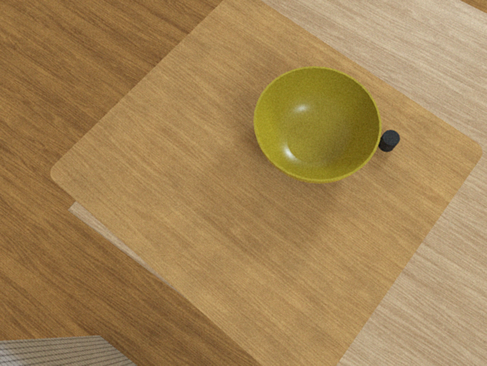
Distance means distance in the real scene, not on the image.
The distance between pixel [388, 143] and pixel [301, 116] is 5.2 inches.
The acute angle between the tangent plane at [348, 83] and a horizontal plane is 79°.
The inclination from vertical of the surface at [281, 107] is 40°.
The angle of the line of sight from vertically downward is 19°.
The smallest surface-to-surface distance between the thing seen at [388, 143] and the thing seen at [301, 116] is 1.1 inches.
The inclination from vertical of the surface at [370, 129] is 19°.
